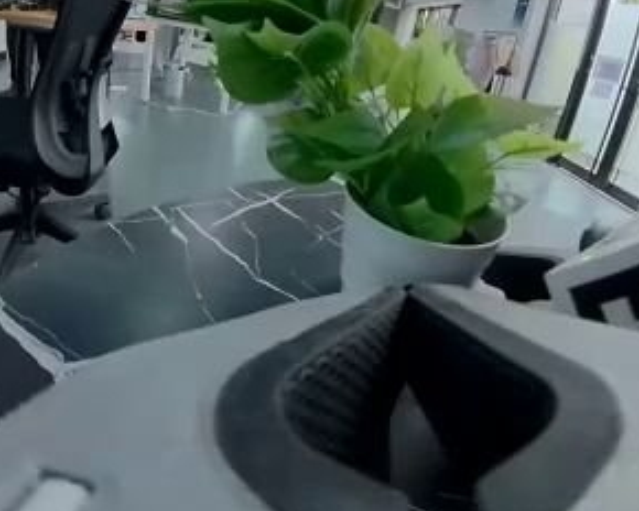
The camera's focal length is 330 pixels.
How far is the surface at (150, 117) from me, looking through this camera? Approximately 232.4 centimetres.
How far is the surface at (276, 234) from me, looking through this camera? Approximately 32.1 centimetres.
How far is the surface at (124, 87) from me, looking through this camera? Approximately 274.5 centimetres.
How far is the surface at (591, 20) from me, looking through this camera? Approximately 223.9 centimetres.
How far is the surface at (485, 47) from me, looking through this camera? Approximately 338.5 centimetres.
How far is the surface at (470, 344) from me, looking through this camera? Approximately 8.3 centimetres.
